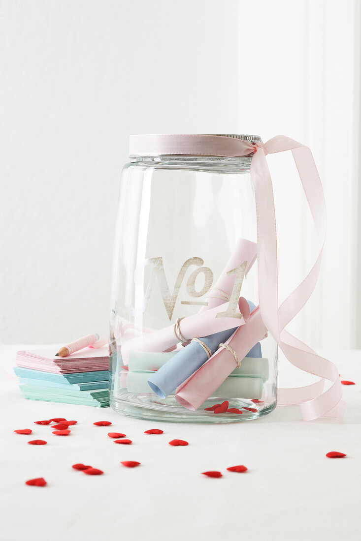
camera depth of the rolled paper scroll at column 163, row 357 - 26.5 inches.
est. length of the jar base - 4.5 inches.
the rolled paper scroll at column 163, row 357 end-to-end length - 3.8 inches.
